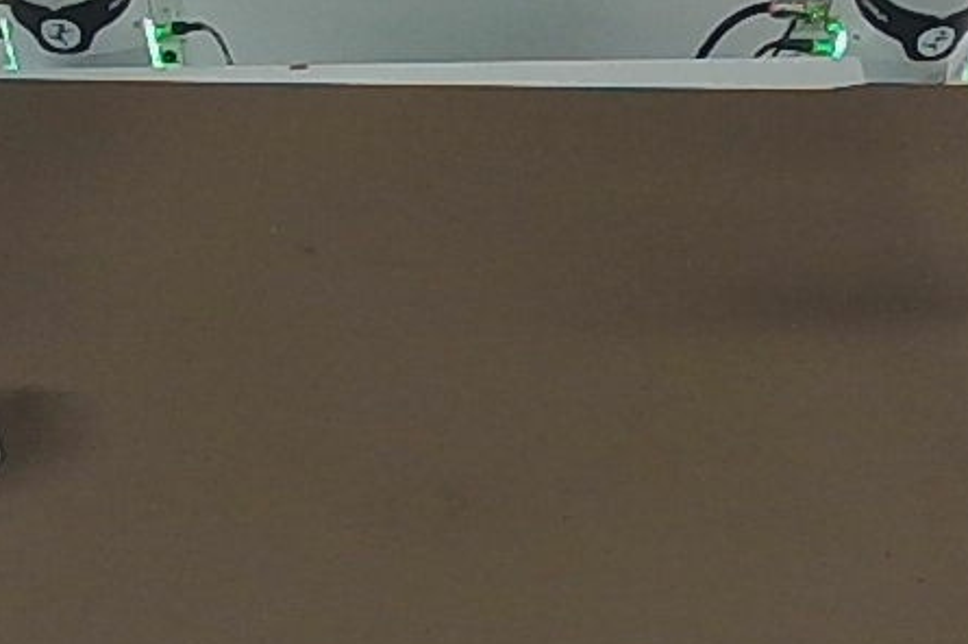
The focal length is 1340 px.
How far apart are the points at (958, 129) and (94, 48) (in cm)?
81.6
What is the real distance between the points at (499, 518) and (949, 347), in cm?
39.5
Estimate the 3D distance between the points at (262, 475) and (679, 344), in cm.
34.7
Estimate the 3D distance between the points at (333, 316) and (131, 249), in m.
0.189
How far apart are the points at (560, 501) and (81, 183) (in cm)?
51.3
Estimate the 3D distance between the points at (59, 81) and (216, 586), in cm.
55.3
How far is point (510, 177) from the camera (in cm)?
118.1
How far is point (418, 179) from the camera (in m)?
1.178
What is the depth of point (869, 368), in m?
1.070
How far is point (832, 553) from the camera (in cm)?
97.4
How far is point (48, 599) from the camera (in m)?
0.940
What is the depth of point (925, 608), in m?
0.948
